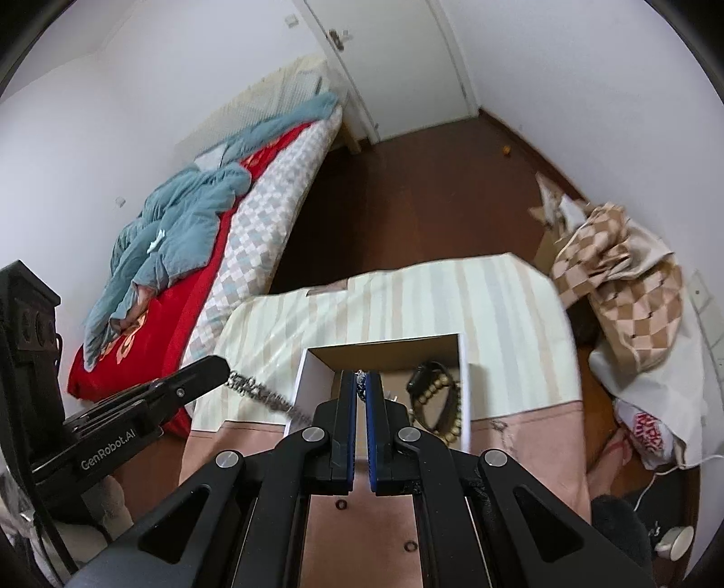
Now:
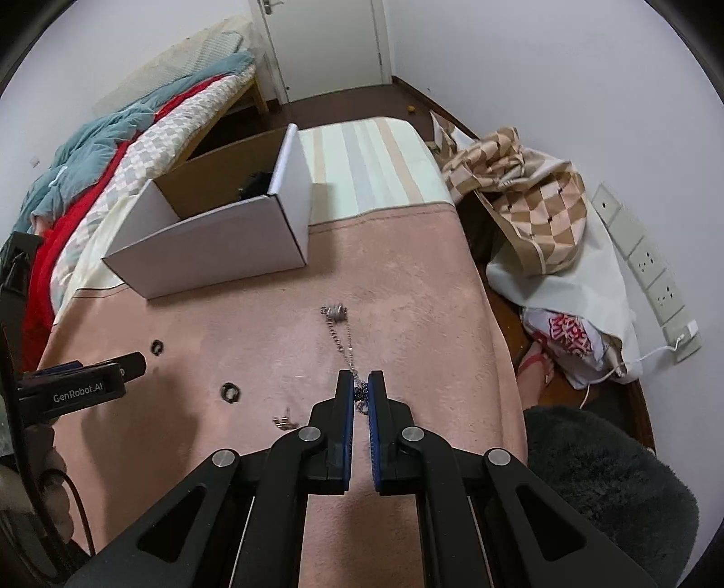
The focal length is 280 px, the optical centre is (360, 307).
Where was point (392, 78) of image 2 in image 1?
[479, 110]
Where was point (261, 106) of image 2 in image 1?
[352, 146]
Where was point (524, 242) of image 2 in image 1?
[625, 350]
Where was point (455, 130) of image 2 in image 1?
[563, 199]
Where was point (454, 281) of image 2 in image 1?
[566, 479]
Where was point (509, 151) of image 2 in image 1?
[618, 238]
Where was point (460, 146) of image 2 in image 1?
[569, 220]
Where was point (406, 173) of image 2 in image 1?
[548, 361]
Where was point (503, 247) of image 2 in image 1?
[607, 338]
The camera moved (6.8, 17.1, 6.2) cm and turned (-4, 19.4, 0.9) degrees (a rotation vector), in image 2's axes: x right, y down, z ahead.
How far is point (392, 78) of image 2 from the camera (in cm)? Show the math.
In image 1: (479, 110)
Lens distortion: too large to triangulate
Depth by eye ≈ 169.9 cm
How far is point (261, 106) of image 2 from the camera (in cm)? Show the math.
In image 1: (352, 146)
Lens distortion: too large to triangulate
Depth by eye ≈ 165.9 cm
